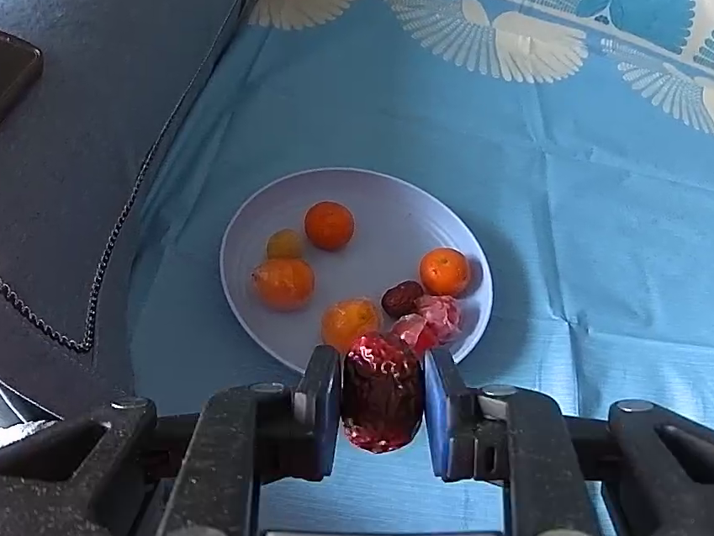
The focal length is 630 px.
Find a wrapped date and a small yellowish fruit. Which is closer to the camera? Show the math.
Wrapped date: pixel (381, 401), depth ≈ 13.1 cm
Small yellowish fruit: pixel (284, 243), depth ≈ 44.8 cm
Comparison: 13.1 < 44.8
Answer: wrapped date
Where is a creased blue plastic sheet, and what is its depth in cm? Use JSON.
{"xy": [653, 254], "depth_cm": 55.0}
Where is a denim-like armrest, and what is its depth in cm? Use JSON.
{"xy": [101, 2], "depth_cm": 39.8}
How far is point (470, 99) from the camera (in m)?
0.656
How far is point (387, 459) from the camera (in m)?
0.374
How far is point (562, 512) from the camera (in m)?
0.066
